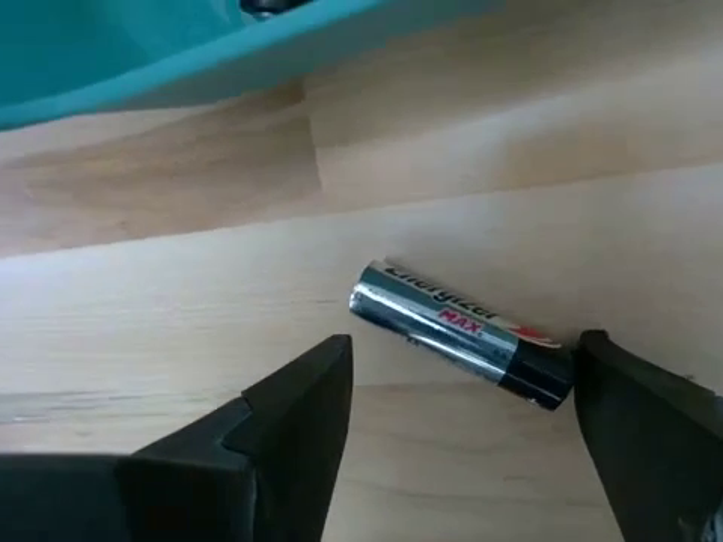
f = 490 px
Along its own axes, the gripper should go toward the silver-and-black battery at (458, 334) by 0.2 centimeters to the left and 1.1 centimeters up.
